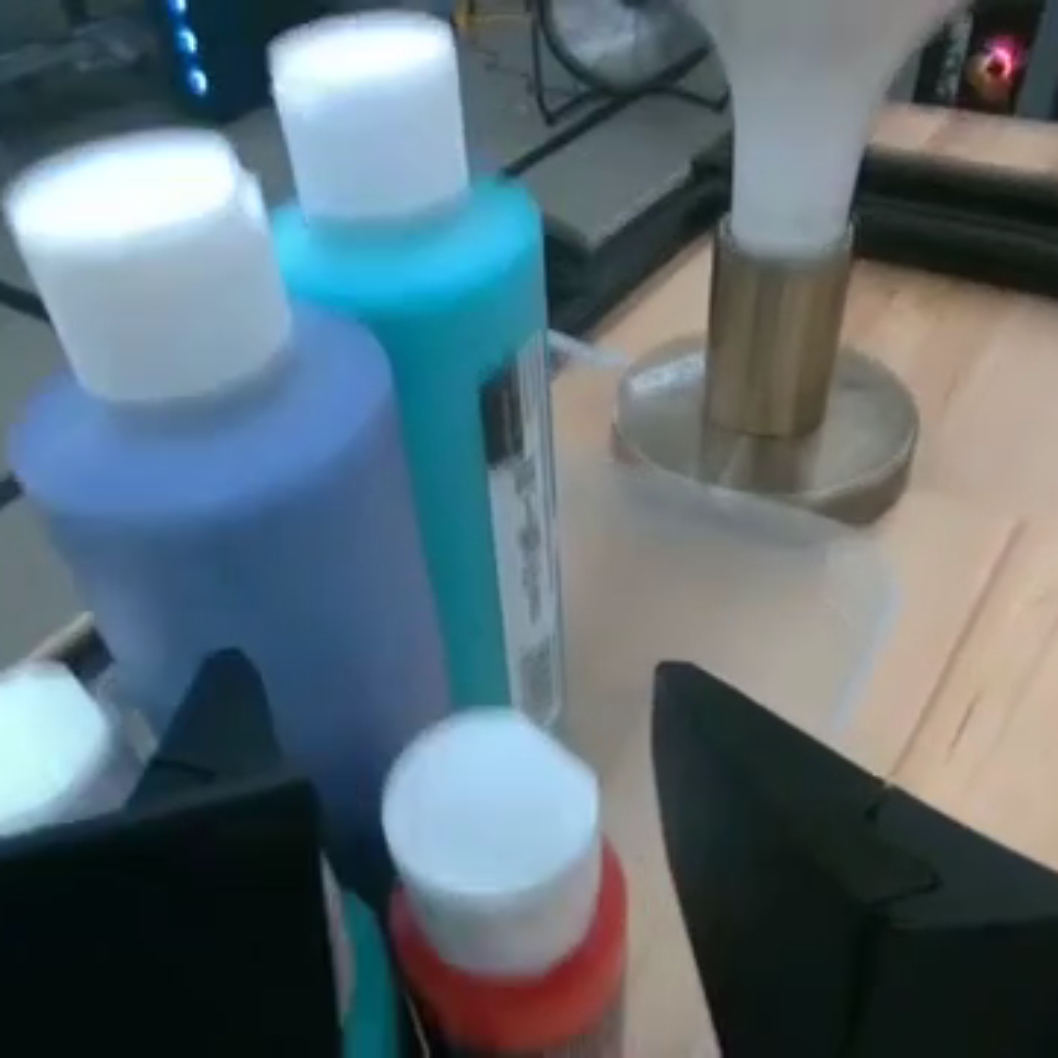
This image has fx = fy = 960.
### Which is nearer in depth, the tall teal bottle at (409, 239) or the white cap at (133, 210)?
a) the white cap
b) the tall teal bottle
a

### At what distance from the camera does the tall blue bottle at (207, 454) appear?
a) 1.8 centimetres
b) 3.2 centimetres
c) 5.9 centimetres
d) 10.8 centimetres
d

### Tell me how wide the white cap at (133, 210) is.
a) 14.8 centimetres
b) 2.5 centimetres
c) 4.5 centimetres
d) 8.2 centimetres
b

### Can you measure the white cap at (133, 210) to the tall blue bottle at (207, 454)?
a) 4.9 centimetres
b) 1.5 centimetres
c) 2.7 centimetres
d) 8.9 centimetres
c

